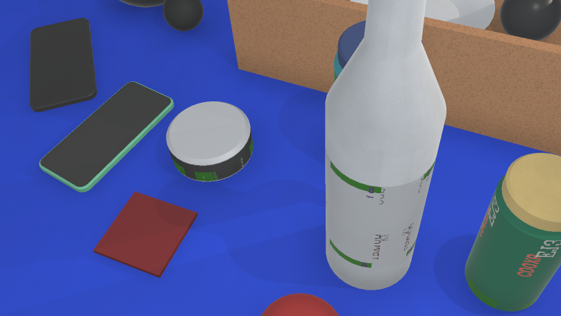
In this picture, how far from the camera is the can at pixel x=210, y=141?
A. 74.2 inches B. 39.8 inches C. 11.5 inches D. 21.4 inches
D
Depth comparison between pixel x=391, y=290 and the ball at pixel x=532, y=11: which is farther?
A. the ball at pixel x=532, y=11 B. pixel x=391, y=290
A
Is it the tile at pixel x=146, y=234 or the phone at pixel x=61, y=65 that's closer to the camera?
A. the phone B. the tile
B
